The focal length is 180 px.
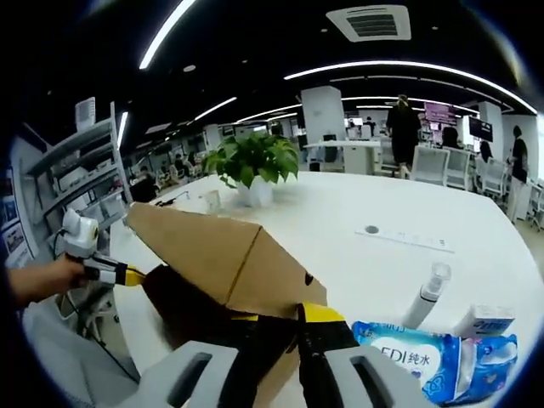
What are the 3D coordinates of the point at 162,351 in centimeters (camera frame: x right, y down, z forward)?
(-20.4, 23.1, 19.7)

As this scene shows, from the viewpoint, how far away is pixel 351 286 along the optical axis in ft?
0.974

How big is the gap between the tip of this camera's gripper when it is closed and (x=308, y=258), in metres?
0.269

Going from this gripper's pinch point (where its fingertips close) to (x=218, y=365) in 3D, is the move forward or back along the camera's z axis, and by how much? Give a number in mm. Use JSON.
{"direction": "back", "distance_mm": 83}

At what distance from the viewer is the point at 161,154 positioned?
4991 millimetres

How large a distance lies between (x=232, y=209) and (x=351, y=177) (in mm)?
652

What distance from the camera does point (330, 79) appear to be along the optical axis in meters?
3.934

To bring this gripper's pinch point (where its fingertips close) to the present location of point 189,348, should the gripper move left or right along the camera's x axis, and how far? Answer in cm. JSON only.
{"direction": "left", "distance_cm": 4.7}

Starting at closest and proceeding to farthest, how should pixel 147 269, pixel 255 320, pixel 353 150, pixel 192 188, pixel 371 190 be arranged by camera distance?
1. pixel 255 320
2. pixel 147 269
3. pixel 371 190
4. pixel 192 188
5. pixel 353 150

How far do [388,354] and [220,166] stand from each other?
680 millimetres

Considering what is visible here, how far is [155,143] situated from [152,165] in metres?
0.802

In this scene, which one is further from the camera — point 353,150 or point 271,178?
point 353,150

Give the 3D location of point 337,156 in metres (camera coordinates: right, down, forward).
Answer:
(1.529, -1.663, 4.482)

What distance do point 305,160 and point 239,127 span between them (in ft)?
9.435

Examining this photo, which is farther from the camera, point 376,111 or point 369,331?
point 376,111

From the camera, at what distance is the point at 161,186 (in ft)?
15.751

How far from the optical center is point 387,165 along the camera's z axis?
2518 mm

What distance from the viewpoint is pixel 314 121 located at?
16.129ft

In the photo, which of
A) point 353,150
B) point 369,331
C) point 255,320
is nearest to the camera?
point 255,320

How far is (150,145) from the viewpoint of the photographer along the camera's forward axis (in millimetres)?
4655

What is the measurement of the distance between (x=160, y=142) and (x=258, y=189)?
20.978ft

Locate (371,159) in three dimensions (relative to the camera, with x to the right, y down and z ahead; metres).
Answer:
(1.665, -1.087, 2.879)

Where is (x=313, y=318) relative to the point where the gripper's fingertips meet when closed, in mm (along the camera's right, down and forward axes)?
(7, -1, -41)

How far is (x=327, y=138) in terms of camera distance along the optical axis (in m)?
4.709

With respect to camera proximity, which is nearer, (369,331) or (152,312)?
(369,331)

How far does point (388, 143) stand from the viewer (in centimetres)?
235.2

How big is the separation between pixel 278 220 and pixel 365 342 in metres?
0.454
